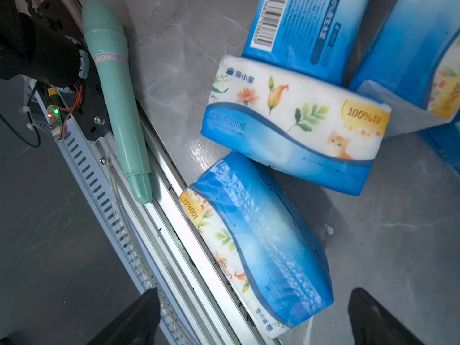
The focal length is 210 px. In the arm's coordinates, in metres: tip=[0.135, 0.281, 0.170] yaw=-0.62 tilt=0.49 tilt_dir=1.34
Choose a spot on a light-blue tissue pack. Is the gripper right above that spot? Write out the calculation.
Light-blue tissue pack: at (264, 246)
Going straight down, the gripper lands at: (273, 251)
Error right in the image ≈ -0.007 m
Error up in the image ≈ 0.004 m
Image right, in the arm's axes = (cos(yaw), sin(yaw)) = (cos(-0.62), sin(-0.62)) = (0.814, -0.581)
Image up, in the arm's axes = (-sin(yaw), cos(yaw)) = (0.581, 0.814)
Move = error right × image right + error up × image up = -0.007 × (0.814, -0.581) + 0.004 × (0.581, 0.814) = (-0.003, 0.007) m
Target = tip + move = (0.135, 0.281) + (-0.003, 0.007) = (0.132, 0.288) m
Length of the move = √((-0.003)² + 0.007²) = 0.008 m
Lined up (within 0.02 m)? 0.008 < 0.02, so yes
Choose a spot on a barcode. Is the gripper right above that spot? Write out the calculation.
Barcode: at (270, 17)
Going straight down, the gripper lands at: (273, 251)
Error right in the image ≈ -0.006 m
Error up in the image ≈ 0.177 m
Image right, in the arm's axes = (cos(yaw), sin(yaw)) = (cos(-0.62), sin(-0.62)) = (0.814, -0.581)
Image up, in the arm's axes = (-sin(yaw), cos(yaw)) = (0.581, 0.814)
Move = error right × image right + error up × image up = -0.006 × (0.814, -0.581) + 0.177 × (0.581, 0.814) = (0.098, 0.148) m
Target = tip + move = (0.135, 0.281) + (0.098, 0.148) = (0.233, 0.429) m
Length of the move = √(0.098² + 0.148²) = 0.178 m
Lined up (within 0.02 m)? 0.178 ≥ 0.02, so no
